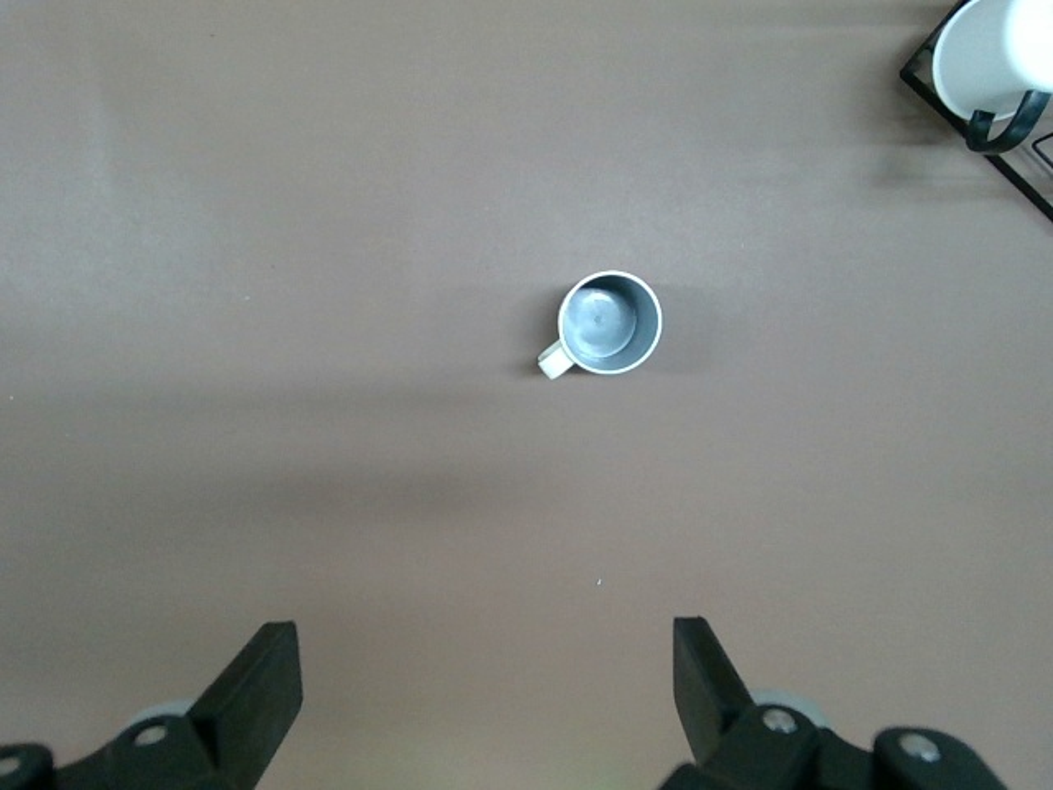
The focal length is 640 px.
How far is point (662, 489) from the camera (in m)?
0.627
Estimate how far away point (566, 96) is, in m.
0.565
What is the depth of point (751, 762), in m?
0.095
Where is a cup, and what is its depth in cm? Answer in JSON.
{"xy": [612, 311], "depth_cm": 59.3}
